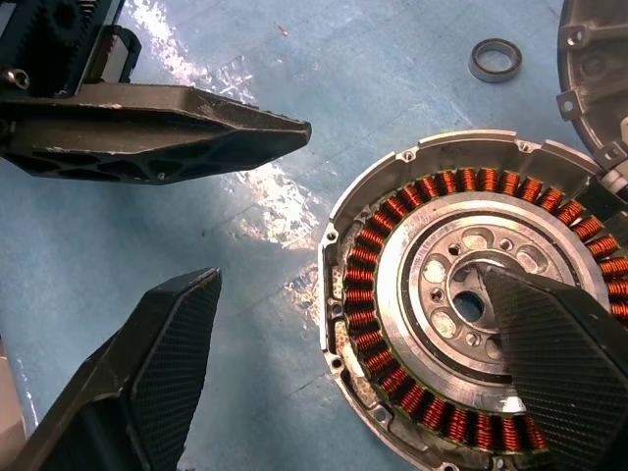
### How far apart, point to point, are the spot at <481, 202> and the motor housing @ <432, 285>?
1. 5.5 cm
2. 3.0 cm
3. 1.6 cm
2. 3.0 cm

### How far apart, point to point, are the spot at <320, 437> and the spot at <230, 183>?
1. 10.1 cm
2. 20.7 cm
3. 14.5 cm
1. 10.1 cm

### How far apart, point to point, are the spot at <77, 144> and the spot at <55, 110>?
1.0 cm

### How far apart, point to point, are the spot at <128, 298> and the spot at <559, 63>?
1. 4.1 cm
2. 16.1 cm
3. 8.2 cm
2. 16.1 cm

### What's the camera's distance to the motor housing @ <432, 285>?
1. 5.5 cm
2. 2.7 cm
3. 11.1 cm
3. 11.1 cm

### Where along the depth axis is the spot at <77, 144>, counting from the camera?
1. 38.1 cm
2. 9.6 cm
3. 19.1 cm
2. 9.6 cm

